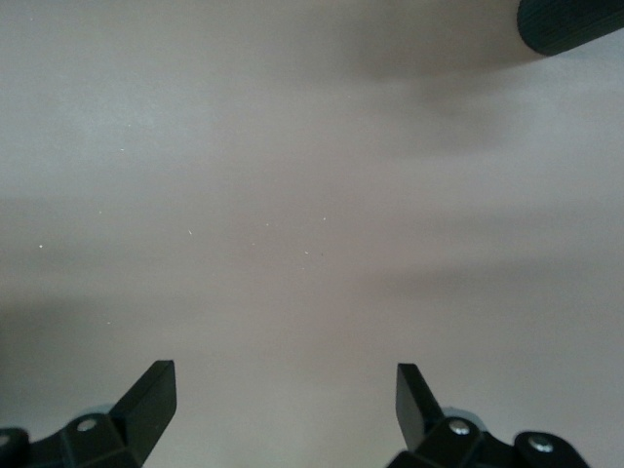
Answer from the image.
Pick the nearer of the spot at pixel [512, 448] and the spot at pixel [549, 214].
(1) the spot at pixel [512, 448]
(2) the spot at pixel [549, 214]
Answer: 1
